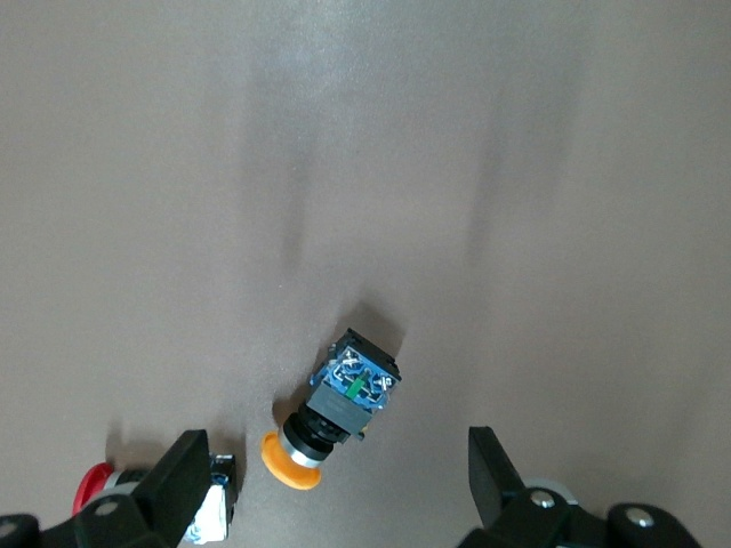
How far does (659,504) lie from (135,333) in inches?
13.10

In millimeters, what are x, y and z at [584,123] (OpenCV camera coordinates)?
(110, -77, 223)

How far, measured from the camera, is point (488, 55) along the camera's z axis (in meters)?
0.215

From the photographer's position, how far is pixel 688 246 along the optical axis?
0.785ft

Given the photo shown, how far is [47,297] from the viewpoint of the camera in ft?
0.770

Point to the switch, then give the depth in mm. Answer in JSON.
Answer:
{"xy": [337, 404], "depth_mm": 221}

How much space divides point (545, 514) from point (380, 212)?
0.161 metres

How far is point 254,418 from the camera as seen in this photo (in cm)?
25.4

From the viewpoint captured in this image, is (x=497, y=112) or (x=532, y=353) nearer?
(x=497, y=112)

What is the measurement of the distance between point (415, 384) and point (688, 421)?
0.168 meters

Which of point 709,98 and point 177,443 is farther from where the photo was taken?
point 709,98

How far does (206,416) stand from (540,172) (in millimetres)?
228

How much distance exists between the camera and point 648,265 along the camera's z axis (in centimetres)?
24.1

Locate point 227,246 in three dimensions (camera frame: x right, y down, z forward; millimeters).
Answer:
(-73, -16, 231)

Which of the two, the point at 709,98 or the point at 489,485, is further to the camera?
the point at 709,98

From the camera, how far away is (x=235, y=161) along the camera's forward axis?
0.222 meters

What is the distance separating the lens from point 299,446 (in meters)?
0.225

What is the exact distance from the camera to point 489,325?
0.245 meters
